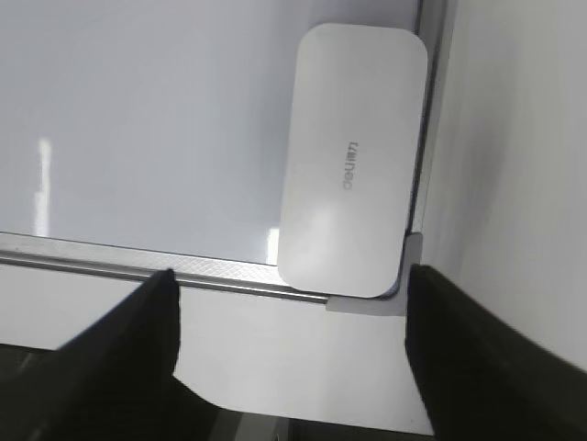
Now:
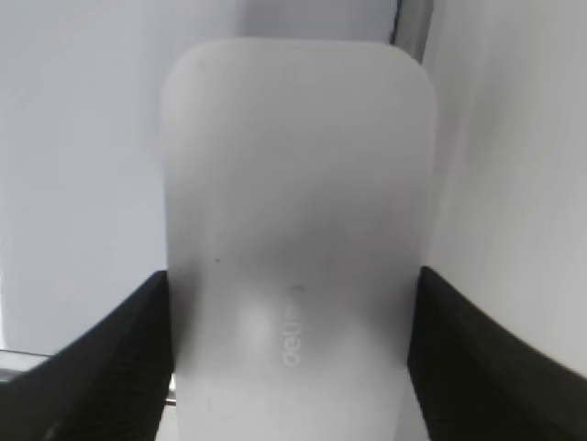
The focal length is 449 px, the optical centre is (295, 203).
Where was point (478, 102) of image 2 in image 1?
[504, 19]
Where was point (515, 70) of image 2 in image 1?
out of view
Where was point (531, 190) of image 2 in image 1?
[558, 96]
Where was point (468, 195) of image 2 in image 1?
[501, 102]
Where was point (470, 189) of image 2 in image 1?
[503, 97]
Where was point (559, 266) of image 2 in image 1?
out of view
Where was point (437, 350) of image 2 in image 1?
on the gripper
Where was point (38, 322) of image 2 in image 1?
[132, 221]
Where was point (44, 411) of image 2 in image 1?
on the gripper
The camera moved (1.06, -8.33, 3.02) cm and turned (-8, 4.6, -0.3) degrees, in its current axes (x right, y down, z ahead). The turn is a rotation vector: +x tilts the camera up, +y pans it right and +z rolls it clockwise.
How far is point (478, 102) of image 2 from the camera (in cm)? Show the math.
In image 1: (504, 19)
Lens distortion: small
Corrected for the turn = (504, 19) rotated by (8, -4.6, 0.3) degrees = (475, -50)
Parallax in y = -50 − 102 = -152 px
Pixels from centre = -50 − 203 = -253 px
Depth = (focal length × move down − pixels from centre × move ahead) ÷ parallax = (449 × (-8.33) − (-253) × 3.02) ÷ (-152) = (-3740.17 − (-764.06)) ÷ (-152) = -2976.11 ÷ (-152) = 19.6 cm
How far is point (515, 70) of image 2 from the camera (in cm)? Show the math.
In image 1: out of view, so can't triangulate
Depth by eye ≈ 19.5 cm
